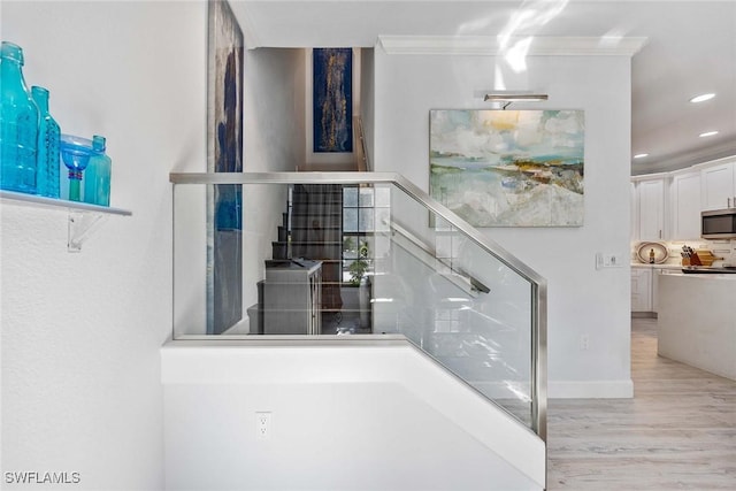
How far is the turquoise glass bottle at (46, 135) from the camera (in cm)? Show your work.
Edges: (44, 87), (51, 197)
Actual size: about 26.9 cm
Size in pixels = sqrt((51 - 44)^2 + (197 - 87)^2) = 110 px
Focal length: about 380 px
Distance = focal length * actual size / size in pixels = 380 * 26.9 / 110 = 92.9 cm
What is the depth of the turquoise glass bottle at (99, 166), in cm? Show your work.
Edges: (99, 135), (96, 205)
Actual size: about 20.5 cm
Size in pixels = sqrt((99 - 96)^2 + (205 - 135)^2) = 70 px
Distance = focal length * actual size / size in pixels = 380 * 20.5 / 70 = 111.3 cm
